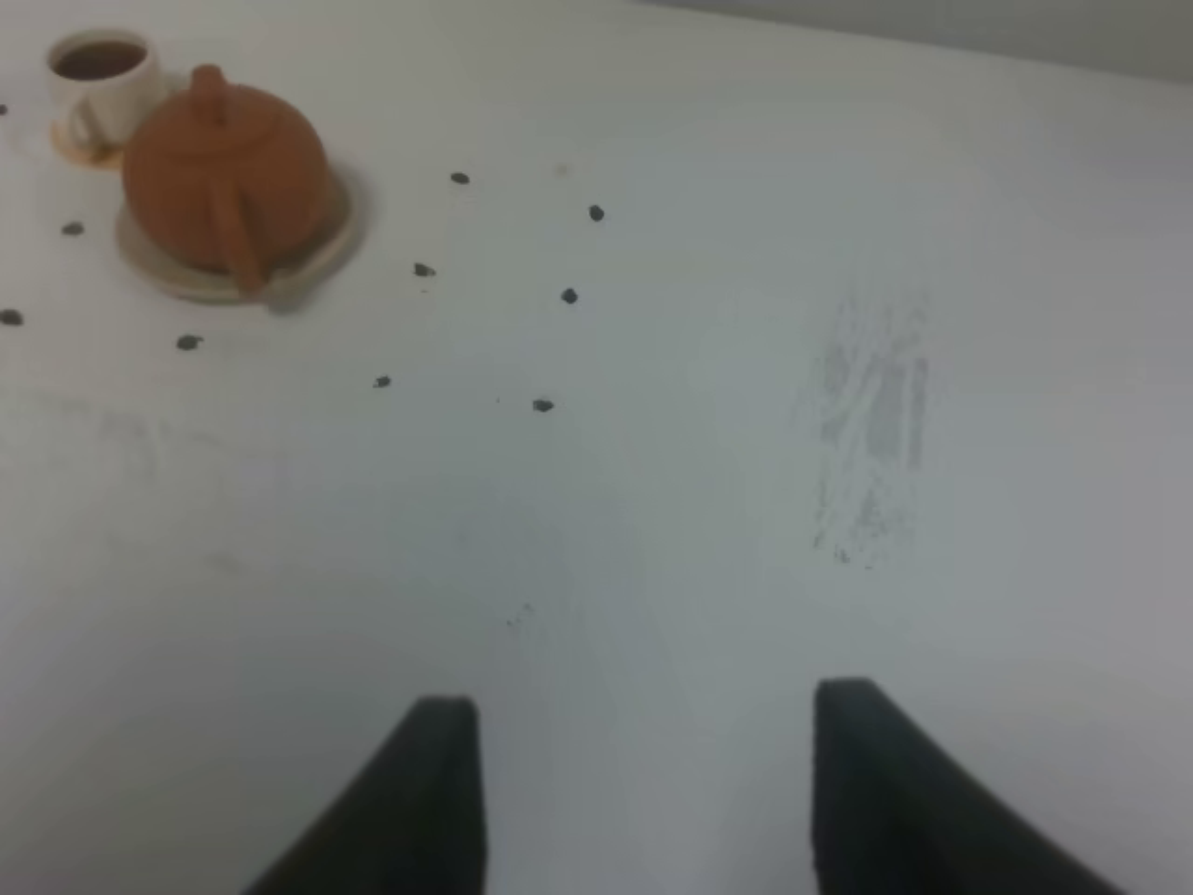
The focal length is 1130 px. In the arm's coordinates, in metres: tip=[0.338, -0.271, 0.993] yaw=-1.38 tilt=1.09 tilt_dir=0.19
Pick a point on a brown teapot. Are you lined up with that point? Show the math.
Brown teapot: pixel (226, 166)
Where the gripper would land if lowered vertically: below the picture
Offset right in the picture ≈ -0.145 m
Offset up in the picture ≈ 0.346 m
Picture right, in the arm's axes = (cos(yaw), sin(yaw)) = (cos(-1.38), sin(-1.38)) = (0.190, -0.982)
Picture up, in the arm's axes = (-sin(yaw), cos(yaw)) = (0.982, 0.190)
Move = offset right × picture right + offset up × picture up = -0.145 × (0.190, -0.982) + 0.346 × (0.982, 0.190) = (0.312, 0.208) m
New position = tip + move = (0.338, -0.271) + (0.312, 0.208) = (0.650, -0.063) m
Length of the move = √(0.312² + 0.208²) = 0.375 m
Lined up (within 0.02 m)? 0.375 ≥ 0.02, so no
